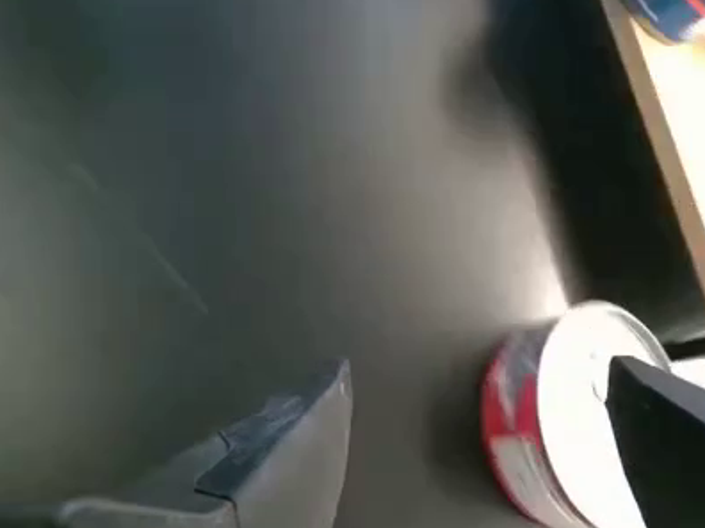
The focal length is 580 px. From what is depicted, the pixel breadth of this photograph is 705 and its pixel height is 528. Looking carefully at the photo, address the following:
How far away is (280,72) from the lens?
217 millimetres

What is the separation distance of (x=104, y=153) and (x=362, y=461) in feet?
0.397

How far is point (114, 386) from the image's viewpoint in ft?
0.528

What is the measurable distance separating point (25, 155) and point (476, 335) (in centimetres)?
15.7

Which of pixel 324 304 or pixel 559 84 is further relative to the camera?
pixel 559 84

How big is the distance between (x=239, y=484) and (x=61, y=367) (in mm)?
112

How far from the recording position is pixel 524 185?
10.39 inches

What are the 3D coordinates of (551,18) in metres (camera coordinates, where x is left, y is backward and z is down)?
(-0.113, -0.319, -0.139)

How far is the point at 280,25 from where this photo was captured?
22.4 centimetres

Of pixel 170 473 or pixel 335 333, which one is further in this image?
pixel 335 333

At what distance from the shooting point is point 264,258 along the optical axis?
0.192 meters

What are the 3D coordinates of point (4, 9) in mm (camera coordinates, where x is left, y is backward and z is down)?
(96, -179, -71)

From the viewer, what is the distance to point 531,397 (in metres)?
0.185

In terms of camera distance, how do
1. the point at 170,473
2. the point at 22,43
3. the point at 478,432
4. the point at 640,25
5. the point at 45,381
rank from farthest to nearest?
the point at 640,25
the point at 478,432
the point at 22,43
the point at 45,381
the point at 170,473

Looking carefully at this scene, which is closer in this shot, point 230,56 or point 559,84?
point 230,56

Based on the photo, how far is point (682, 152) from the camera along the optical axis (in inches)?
10.28

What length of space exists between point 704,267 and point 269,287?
0.665ft

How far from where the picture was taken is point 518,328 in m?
0.235

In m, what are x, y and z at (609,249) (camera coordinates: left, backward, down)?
(-0.131, -0.281, -0.007)

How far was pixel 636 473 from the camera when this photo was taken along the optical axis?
0.283ft

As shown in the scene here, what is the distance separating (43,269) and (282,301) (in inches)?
2.55

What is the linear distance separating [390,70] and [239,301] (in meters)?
0.122

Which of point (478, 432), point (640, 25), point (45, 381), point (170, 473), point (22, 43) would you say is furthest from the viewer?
point (640, 25)
